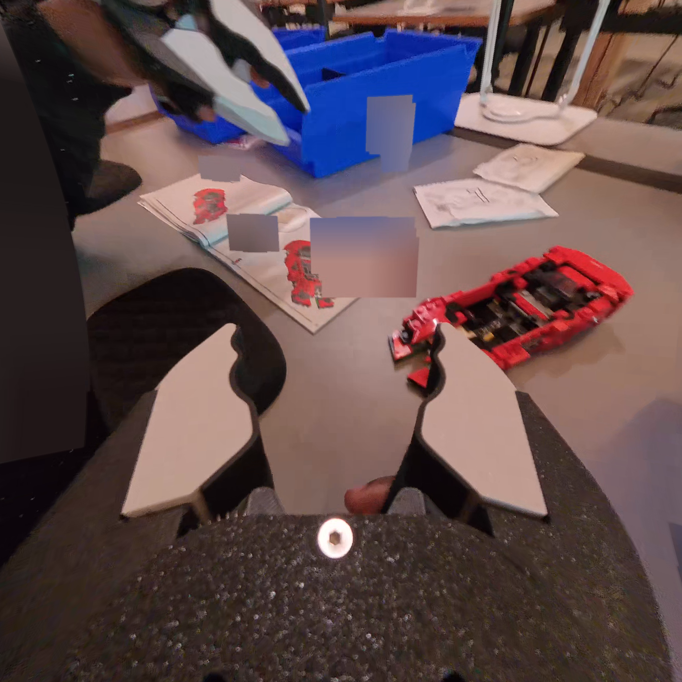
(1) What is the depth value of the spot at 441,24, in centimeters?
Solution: 139.0 cm
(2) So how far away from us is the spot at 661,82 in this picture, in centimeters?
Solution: 238.4 cm
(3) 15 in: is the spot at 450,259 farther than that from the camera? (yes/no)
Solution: no
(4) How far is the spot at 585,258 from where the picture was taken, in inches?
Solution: 8.7 in
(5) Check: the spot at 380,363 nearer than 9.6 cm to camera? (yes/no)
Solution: no
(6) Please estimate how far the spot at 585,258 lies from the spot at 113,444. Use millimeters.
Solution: 302 mm
